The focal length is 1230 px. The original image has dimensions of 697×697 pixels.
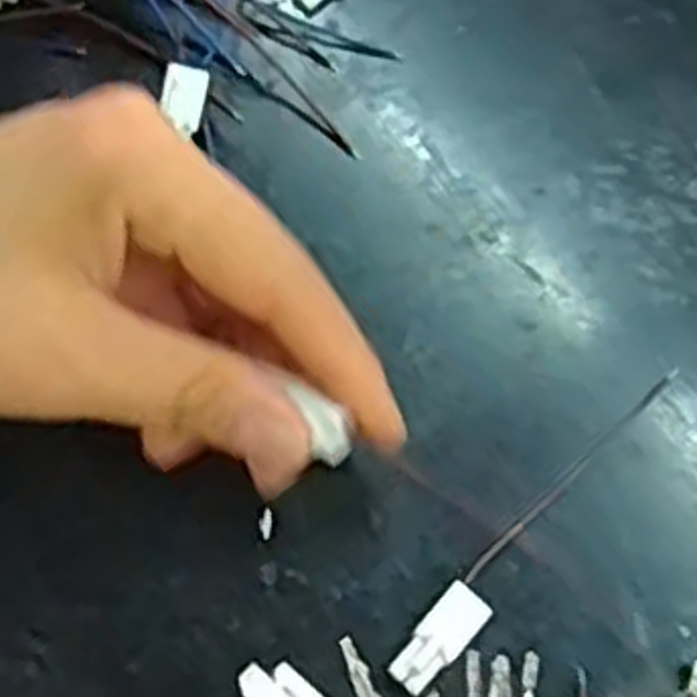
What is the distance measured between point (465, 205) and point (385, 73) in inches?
1.66

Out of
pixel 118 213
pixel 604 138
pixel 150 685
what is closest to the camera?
pixel 118 213

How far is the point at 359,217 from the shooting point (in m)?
0.311

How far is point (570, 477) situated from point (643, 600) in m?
0.032

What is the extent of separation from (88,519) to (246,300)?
83 mm

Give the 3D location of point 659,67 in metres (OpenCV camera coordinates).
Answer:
(0.081, -0.073, 0.318)

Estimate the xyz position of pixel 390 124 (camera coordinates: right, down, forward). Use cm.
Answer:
(1.1, -5.8, 31.6)

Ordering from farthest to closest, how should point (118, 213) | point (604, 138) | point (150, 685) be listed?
1. point (604, 138)
2. point (150, 685)
3. point (118, 213)

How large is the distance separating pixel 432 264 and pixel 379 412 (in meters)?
0.061

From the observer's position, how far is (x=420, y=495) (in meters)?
0.290

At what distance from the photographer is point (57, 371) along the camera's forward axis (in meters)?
0.233

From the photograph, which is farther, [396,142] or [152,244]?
[396,142]

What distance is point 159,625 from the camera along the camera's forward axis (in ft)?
0.946

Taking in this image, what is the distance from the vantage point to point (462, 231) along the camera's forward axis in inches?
12.15

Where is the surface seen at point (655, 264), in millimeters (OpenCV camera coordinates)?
(76, -21, 306)

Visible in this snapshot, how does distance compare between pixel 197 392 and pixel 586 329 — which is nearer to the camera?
pixel 197 392

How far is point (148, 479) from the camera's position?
0.972 ft

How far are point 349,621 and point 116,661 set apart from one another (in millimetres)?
54

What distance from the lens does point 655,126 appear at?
0.314 metres

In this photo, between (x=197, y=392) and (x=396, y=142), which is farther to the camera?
(x=396, y=142)

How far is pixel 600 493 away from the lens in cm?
29.2

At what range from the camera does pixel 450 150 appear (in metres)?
0.314

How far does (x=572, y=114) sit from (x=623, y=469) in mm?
92
